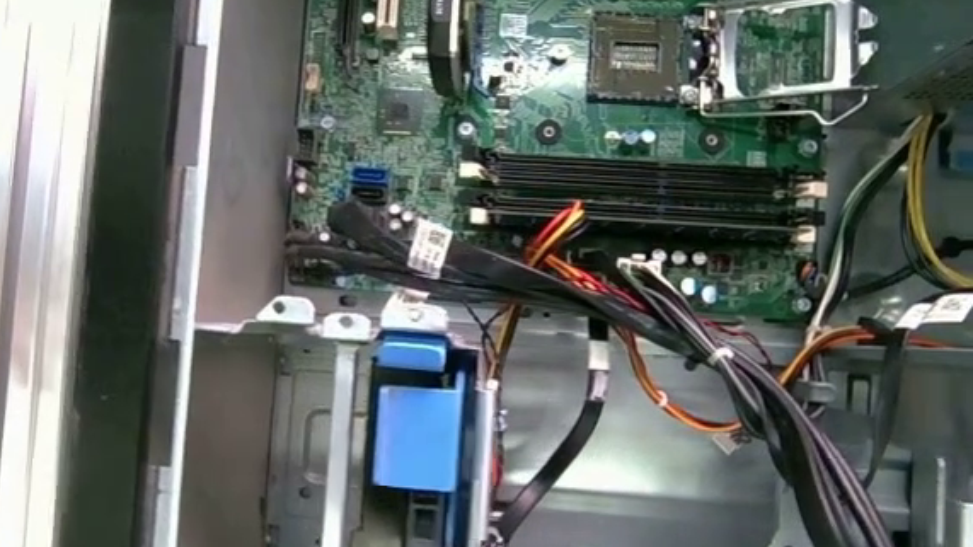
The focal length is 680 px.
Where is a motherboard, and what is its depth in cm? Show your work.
Position in the image: (517, 46)
Endpoints: (303, 63), (808, 103)
Span in pixels = √((808 - 303)² + (103 - 63)²) = 507 px
Physical span ≈ 23.6 cm
Depth = focal length × physical span / span in pixels = 680 × 23.6 / 507 = 31.7 cm
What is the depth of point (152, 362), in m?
0.17
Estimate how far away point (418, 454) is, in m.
0.17
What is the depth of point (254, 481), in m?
0.30
